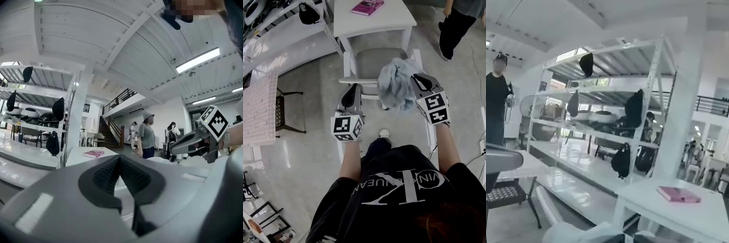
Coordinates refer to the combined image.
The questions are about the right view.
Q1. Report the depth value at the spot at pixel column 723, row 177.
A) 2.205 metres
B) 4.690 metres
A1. A

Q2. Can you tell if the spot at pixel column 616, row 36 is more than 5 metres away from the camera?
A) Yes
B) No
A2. B

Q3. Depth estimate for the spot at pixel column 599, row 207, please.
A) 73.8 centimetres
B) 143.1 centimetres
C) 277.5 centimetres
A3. B

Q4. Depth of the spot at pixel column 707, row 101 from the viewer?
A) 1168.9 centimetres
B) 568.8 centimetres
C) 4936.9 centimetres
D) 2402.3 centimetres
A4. B

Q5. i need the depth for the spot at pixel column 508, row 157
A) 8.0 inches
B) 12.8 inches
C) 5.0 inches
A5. A

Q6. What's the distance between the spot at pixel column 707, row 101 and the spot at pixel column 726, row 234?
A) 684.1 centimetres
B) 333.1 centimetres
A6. A

